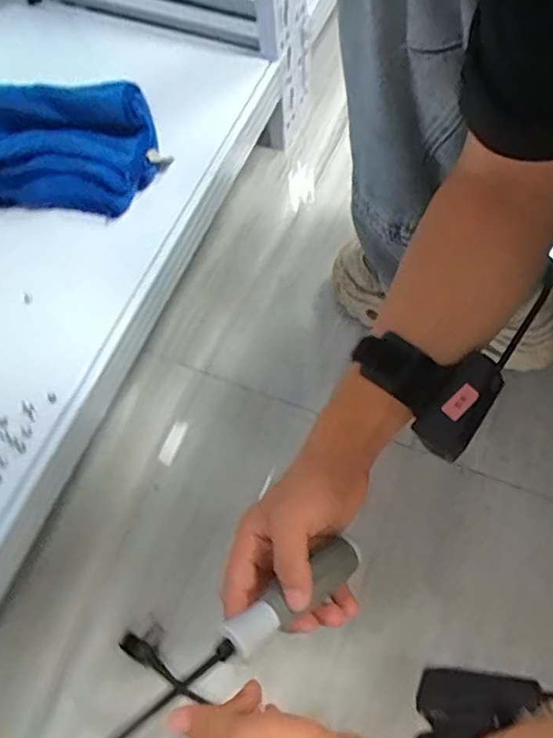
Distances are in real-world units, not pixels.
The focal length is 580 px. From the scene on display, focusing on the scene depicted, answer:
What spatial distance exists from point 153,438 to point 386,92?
43.6 centimetres

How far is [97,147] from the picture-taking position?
627mm

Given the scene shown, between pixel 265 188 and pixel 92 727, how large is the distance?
0.657 metres

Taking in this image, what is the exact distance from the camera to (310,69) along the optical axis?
0.836 metres

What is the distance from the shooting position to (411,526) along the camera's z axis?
1.967 ft

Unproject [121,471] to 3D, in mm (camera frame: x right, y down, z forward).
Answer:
(-174, 116, 666)

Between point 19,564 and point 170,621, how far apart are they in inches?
6.06

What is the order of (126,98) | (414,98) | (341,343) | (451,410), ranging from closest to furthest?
(451,410) → (414,98) → (126,98) → (341,343)

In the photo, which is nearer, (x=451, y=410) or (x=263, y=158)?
(x=451, y=410)

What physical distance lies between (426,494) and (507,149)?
38.5cm

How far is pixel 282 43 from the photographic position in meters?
0.710

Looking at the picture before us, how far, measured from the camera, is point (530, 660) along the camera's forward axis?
53.4 centimetres

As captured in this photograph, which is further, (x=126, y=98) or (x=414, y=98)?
(x=126, y=98)

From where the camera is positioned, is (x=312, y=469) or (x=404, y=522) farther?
(x=404, y=522)

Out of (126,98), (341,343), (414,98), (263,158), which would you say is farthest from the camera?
(263,158)

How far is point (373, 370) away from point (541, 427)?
1.075 feet

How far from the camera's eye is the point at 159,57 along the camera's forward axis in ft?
2.797

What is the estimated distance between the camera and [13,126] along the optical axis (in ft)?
2.132

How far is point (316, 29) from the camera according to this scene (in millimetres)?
799

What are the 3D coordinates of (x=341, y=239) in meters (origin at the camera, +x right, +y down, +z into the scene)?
(0.087, -0.171, 0.773)

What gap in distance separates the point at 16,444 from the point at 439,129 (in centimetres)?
43.7

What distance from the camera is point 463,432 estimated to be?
1.221ft

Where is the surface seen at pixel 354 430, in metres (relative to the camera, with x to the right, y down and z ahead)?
(0.052, 0.041, 0.383)
